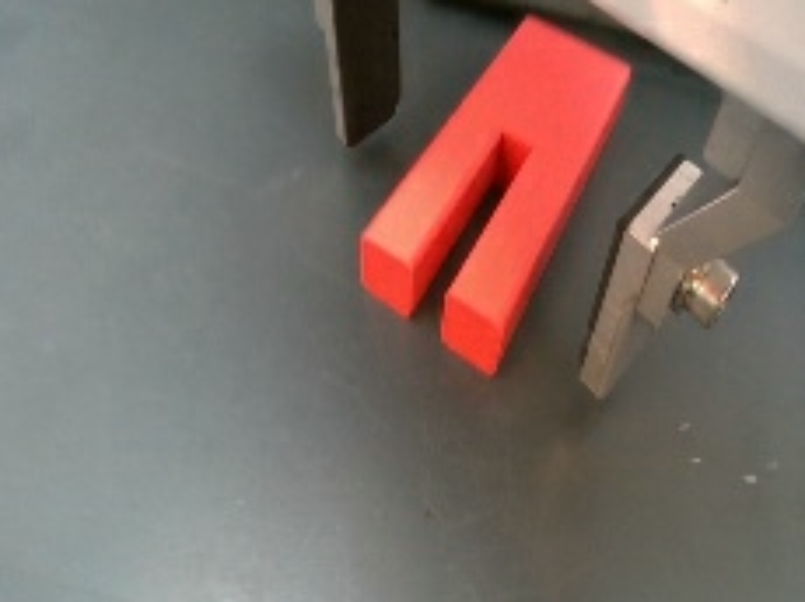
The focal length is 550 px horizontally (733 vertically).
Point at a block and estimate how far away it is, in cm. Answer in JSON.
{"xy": [537, 124], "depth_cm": 16.4}
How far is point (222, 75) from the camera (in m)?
0.185
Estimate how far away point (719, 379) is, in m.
0.145
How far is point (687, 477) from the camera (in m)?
0.131
